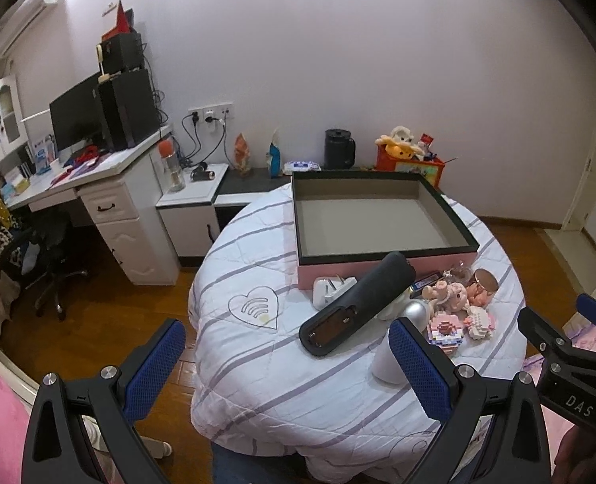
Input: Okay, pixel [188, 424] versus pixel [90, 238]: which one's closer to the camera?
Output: pixel [188, 424]
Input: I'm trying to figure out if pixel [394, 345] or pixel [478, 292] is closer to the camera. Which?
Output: pixel [394, 345]
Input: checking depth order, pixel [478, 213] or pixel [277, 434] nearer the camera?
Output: pixel [277, 434]
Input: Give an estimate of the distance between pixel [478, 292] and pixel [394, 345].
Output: 0.26 m
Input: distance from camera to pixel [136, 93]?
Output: 0.79 m
